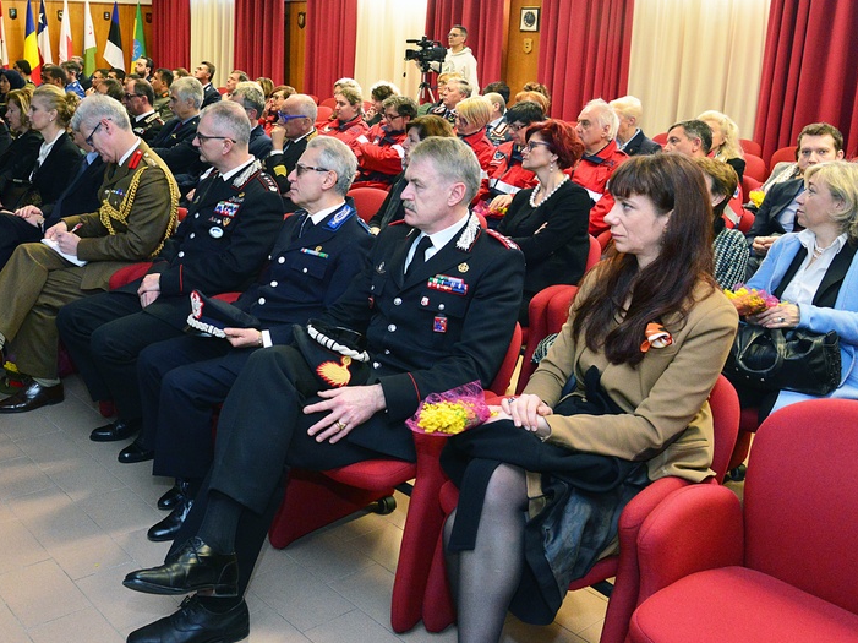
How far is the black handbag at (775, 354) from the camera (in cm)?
276.8
